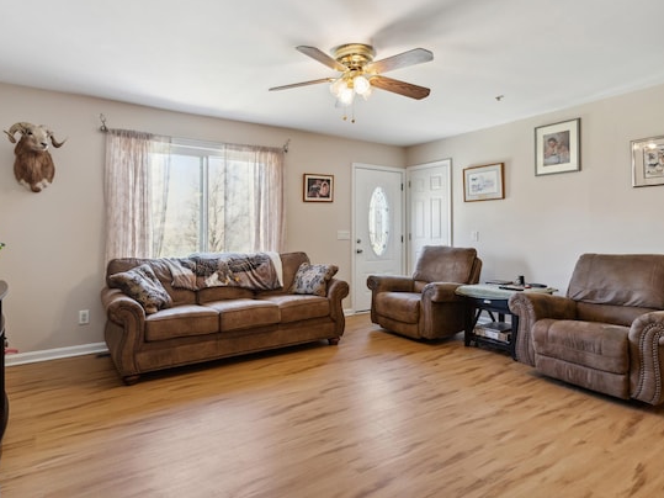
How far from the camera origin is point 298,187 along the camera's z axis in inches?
195

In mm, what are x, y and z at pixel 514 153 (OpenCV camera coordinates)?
(2113, -1114, 4686)

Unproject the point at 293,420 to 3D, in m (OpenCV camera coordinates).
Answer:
(-0.24, 1.05, 2.37)

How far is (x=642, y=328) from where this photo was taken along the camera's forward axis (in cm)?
261

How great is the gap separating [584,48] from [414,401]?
276cm

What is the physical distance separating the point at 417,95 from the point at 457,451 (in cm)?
236

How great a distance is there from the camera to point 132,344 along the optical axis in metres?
2.85

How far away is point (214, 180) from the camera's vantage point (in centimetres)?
431

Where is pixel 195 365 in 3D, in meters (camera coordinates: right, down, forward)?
(-1.21, 1.02, 3.35)

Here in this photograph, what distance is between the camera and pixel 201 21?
7.78ft

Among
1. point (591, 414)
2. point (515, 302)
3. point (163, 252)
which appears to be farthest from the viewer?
point (163, 252)

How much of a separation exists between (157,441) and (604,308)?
3442 millimetres

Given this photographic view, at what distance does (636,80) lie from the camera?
3.54 meters

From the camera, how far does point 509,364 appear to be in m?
3.52

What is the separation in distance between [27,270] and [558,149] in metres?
5.33

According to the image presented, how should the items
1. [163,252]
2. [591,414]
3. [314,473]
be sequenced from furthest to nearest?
1. [163,252]
2. [591,414]
3. [314,473]

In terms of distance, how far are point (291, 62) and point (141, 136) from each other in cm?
183

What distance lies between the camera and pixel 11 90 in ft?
10.6

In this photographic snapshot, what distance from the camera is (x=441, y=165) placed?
18.0 feet

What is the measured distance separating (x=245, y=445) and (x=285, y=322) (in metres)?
1.62

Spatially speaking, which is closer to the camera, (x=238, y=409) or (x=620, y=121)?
(x=238, y=409)

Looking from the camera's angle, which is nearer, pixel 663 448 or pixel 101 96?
pixel 663 448

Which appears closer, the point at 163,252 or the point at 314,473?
the point at 314,473
